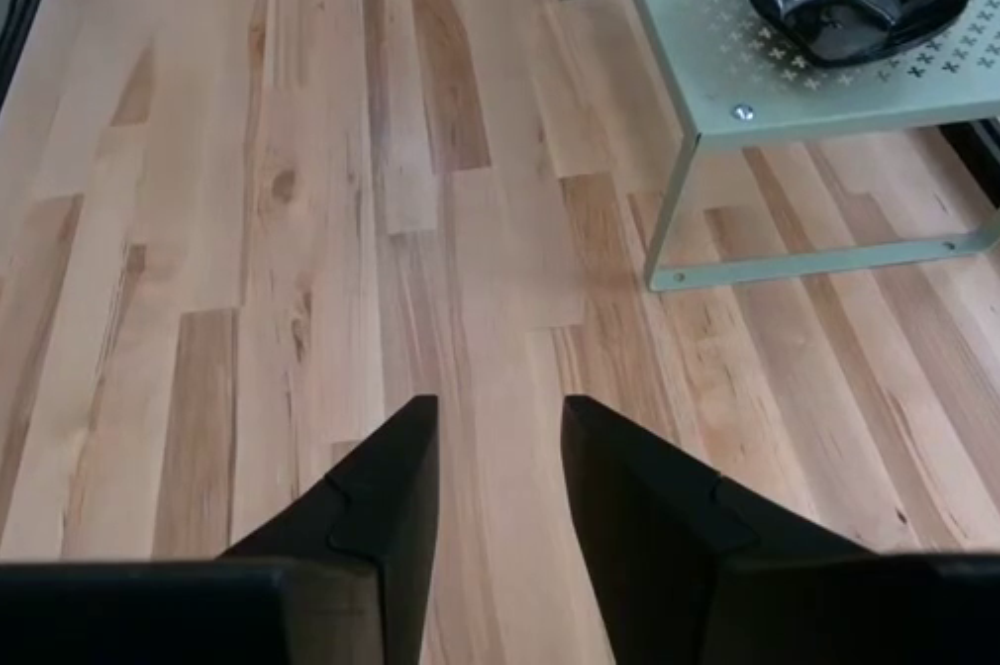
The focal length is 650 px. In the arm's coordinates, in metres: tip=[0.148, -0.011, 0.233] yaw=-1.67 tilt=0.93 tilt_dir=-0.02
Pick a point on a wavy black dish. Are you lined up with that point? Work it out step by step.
Wavy black dish: pixel (860, 4)
Where the gripper would land if lowered vertically: (519, 611)
Gap right in the image ≈ 0.166 m
Gap up in the image ≈ 0.229 m
Image right, in the arm's axes = (cos(yaw), sin(yaw)) = (cos(-1.67), sin(-1.67)) = (-0.099, -0.995)
Image up, in the arm's axes = (-sin(yaw), cos(yaw)) = (0.995, -0.099)
Move = gap right · image right + gap up · image up = 0.166 · (-0.099, -0.995) + 0.229 · (0.995, -0.099) = (0.211, -0.188) m
New position = tip + move = (0.148, -0.011) + (0.211, -0.188) = (0.359, -0.199) m
Distance to move = √(0.211² + (-0.188)²) = 0.283 m
Lined up (within 0.02 m)? 0.283 ≥ 0.02, so no
